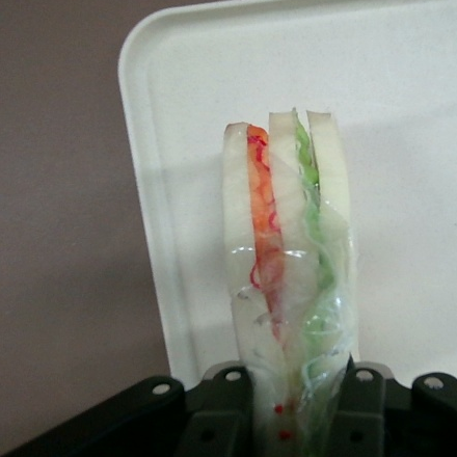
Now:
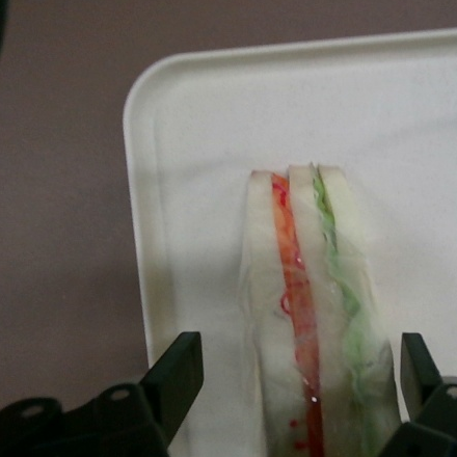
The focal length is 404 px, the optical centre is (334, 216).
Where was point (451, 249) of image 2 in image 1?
[427, 182]
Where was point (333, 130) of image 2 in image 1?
[315, 76]
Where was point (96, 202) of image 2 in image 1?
[97, 153]
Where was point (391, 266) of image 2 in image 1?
[373, 199]
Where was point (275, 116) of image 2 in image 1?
[261, 65]
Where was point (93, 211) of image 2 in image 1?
[95, 162]
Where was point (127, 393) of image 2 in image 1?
on the gripper
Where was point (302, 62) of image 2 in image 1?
[283, 13]
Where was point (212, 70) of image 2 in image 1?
[198, 23]
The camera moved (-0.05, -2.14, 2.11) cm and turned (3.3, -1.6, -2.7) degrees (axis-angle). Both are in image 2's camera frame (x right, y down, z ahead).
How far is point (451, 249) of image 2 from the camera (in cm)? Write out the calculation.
Match in image 1: (427, 182)
Lens distortion: small
Without the rotation = (427, 182) rotated by (-3.3, 1.6, 2.7) degrees = (440, 210)
Parallax in y = 210 - 249 = -39 px
Pixels from centre = 210 - 216 = -6 px
Depth = (focal length × move down - pixels from centre × move ahead) / parallax = (404 × (-2.14) - (-6) × 2.11) / (-39) = (-864.56 - (-12.66)) / (-39) = -851.9 / (-39) = 21.8 cm
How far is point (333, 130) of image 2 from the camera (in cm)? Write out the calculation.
Match in image 1: (315, 76)
Lens distortion: small
Without the rotation = (315, 76) rotated by (-3.3, 1.6, 2.7) degrees = (332, 101)
Parallax in y = 101 - 130 = -29 px
Pixels from centre = 101 - 216 = -115 px
Depth = (focal length × move down - pixels from centre × move ahead) / parallax = (404 × (-2.14) - (-115) × 2.11) / (-29) = (-864.56 - (-242.65)) / (-29) = -621.91 / (-29) = 21.4 cm
